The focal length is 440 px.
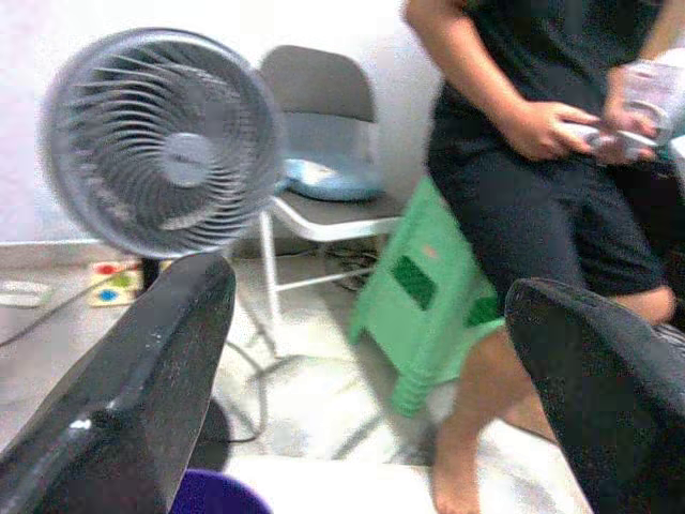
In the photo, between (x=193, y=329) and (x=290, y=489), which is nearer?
(x=193, y=329)

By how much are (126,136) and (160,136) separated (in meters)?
0.035

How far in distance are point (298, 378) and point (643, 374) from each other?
1103 mm

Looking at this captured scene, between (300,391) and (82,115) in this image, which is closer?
(82,115)

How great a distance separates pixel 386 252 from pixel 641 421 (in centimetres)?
105.0

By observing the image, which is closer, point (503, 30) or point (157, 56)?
point (157, 56)

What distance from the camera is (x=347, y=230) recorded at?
3.491 feet

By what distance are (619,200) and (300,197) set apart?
0.711 metres

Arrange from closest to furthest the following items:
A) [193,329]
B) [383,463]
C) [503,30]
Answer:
1. [193,329]
2. [503,30]
3. [383,463]

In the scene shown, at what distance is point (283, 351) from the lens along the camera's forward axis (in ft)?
3.847

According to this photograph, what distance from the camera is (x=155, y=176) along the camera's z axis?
0.507m

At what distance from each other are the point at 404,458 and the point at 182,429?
3.429 ft

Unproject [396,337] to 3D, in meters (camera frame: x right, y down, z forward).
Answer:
(0.131, 0.207, 1.099)

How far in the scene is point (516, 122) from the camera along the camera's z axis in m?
0.731

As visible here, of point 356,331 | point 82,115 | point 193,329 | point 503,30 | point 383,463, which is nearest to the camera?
point 193,329

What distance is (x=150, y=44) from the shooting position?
1.461 ft

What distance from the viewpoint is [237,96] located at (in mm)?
531

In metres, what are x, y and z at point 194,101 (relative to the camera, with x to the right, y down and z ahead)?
(-0.174, -0.179, 0.503)

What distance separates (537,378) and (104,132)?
1.638 ft

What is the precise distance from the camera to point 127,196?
1.645ft

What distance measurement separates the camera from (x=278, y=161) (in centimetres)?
58.9

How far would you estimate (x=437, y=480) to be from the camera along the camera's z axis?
0.914 m

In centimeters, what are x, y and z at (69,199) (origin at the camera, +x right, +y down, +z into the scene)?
(-29.5, -6.0, 46.5)
